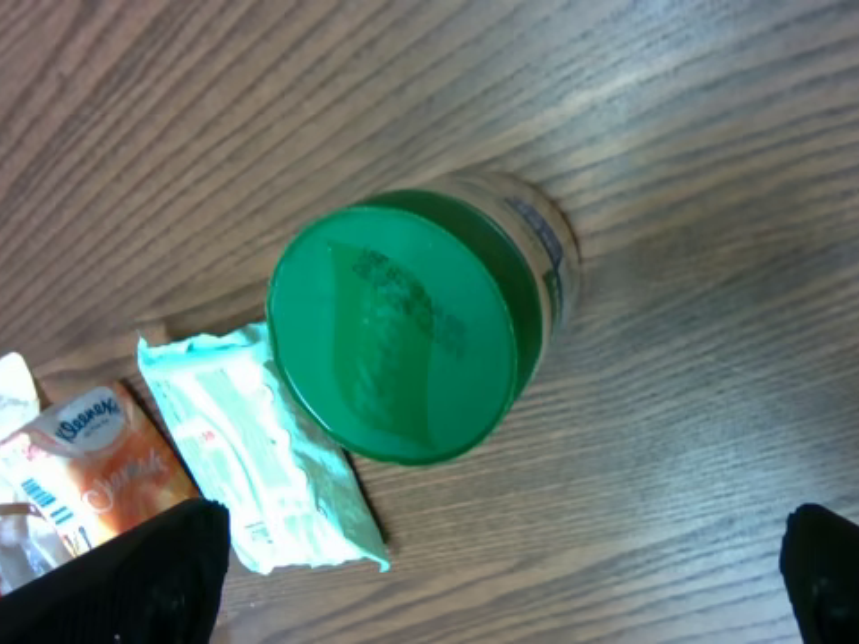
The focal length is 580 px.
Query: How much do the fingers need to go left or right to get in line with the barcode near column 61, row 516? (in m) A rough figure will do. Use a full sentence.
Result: Measured left/right from the fingertips, the barcode near column 61, row 516 sits 0.19 m left.
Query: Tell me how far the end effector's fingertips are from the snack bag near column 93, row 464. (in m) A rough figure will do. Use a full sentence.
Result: The snack bag near column 93, row 464 lies roughly 0.24 m from the fingertips.
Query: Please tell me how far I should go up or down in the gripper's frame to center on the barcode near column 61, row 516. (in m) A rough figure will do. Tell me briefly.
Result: It's 0.11 m down.
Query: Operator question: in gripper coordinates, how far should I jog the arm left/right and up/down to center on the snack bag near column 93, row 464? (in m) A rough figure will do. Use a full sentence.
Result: It's 0.18 m left and 0.09 m down in the gripper's frame.
